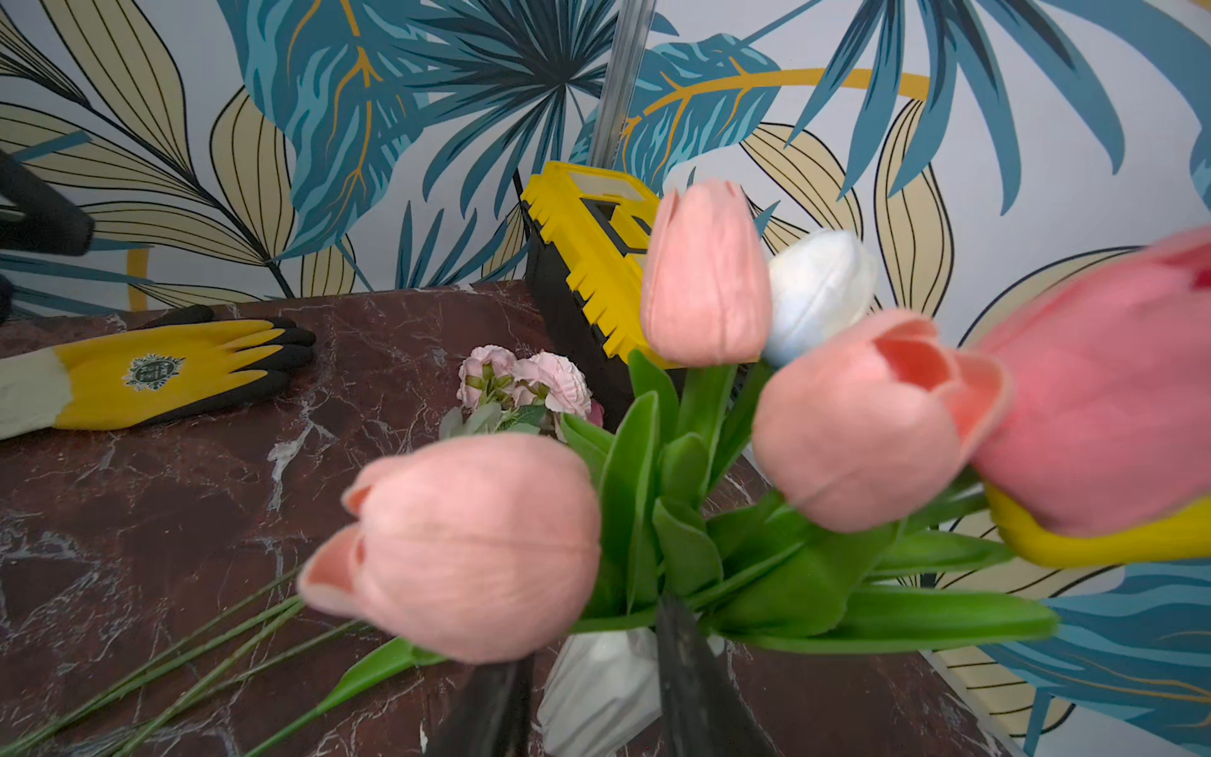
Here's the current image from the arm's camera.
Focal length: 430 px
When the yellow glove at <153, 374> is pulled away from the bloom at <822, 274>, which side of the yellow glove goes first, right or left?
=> Left
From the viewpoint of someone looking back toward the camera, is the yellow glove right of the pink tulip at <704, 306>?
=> Yes
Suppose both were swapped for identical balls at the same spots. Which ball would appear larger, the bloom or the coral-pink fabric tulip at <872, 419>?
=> The coral-pink fabric tulip
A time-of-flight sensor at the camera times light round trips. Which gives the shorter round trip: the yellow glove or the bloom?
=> The bloom
